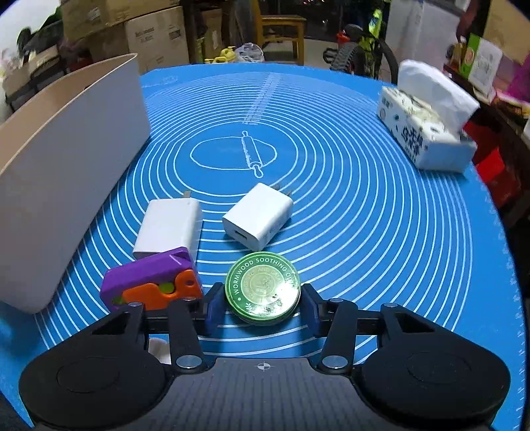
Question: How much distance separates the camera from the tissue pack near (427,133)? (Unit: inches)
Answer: 8

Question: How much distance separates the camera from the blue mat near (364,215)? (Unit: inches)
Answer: 8

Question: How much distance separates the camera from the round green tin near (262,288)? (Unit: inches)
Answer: 5

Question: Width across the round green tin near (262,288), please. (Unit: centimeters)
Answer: 4

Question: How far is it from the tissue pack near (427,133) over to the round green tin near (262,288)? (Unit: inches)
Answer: 9

